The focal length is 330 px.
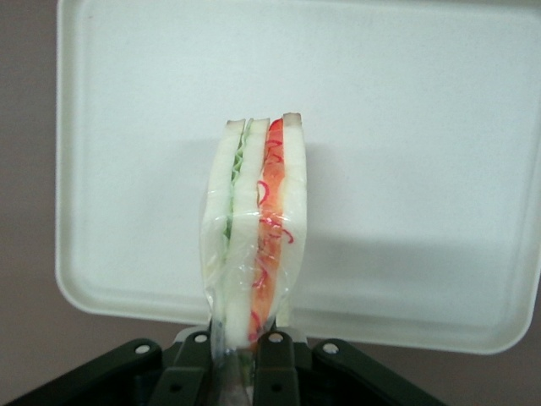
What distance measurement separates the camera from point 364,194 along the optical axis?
0.26 meters

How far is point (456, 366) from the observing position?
0.888 ft

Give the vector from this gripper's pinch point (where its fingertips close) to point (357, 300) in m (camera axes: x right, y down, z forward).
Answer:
(0.082, 0.024, 0.104)

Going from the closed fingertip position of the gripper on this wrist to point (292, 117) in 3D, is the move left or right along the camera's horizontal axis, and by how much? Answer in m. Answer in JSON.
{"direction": "right", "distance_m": 0.023}

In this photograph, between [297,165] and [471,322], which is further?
[471,322]

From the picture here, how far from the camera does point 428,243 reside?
25.9 cm

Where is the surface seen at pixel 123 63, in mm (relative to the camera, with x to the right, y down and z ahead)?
(-117, -112, 255)

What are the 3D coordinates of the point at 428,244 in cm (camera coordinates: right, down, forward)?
(12.3, 3.0, 26.0)

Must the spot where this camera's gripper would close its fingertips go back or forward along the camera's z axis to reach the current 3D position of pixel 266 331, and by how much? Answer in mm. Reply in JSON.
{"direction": "back", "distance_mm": 38}

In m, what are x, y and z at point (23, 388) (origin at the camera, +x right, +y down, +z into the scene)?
(-0.225, 0.163, 0.295)

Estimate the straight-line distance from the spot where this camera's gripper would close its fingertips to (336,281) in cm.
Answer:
12.1

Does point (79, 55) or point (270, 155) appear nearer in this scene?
point (270, 155)

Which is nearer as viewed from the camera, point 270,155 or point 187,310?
point 270,155

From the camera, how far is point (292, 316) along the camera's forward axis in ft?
0.89

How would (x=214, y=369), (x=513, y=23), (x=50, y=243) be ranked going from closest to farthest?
(x=214, y=369) → (x=513, y=23) → (x=50, y=243)

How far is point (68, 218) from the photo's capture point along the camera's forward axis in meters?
0.27

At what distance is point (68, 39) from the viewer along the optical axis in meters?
0.25

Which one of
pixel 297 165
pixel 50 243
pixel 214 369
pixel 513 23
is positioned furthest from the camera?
pixel 50 243

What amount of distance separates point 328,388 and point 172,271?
0.20 m

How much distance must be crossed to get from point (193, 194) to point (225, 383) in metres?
0.17

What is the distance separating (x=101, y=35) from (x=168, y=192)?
131 millimetres

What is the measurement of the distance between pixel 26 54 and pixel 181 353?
0.924ft

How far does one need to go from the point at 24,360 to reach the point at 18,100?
0.742ft

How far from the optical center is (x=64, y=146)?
264 millimetres

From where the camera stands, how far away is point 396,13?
24.1 cm

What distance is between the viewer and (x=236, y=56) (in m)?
0.25

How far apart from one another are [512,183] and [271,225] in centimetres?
21.9
